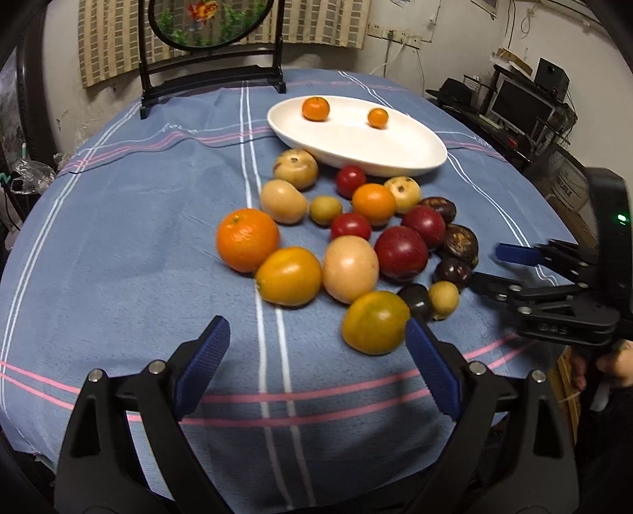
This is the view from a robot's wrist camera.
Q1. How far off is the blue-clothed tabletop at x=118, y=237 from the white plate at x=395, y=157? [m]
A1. 0.342 m

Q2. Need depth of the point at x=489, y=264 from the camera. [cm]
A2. 20.0 cm

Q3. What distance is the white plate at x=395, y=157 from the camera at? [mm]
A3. 301 mm

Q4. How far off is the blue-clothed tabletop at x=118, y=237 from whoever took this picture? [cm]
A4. 17.8 cm

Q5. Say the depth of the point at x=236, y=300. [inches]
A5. 6.2 in

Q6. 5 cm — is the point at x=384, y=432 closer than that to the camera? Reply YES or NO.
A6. NO

